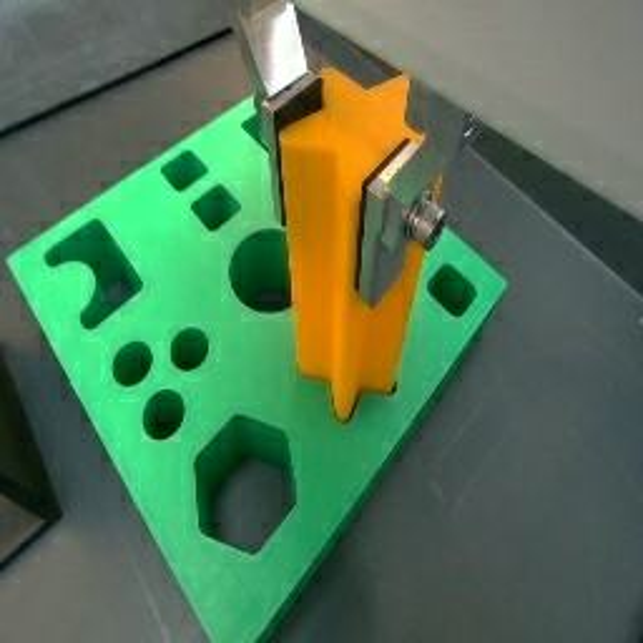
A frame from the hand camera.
Based on this photo, what's the distance between pixel <594, 491> and pixel <551, 262>? (in millimeters)

About 147mm.

Based on this photo, what's the distance between pixel <398, 315> and pixel <146, 594>? (in millimeters)

About 177mm.

Based on this photo, what's the distance between pixel <591, 292> and pixel <594, 340>? (in millimeters)

About 37mm.

From the camera's point of view, is pixel <591, 292> more than 200mm away? Reply YES or NO.

YES.

From the camera's viewpoint, is pixel <594, 491> closer in than pixel <594, 340>? Reply YES or NO.

YES.

Where along the depth axis is pixel <551, 262>, counting from the camera? (in millimeters)

About 332mm.

Tell me the distance between the camera and pixel <398, 315>. (in millimeters)

About 162mm.

Checking: how far is pixel <149, 405> from my camera right now? (in millimeters)

About 210mm.

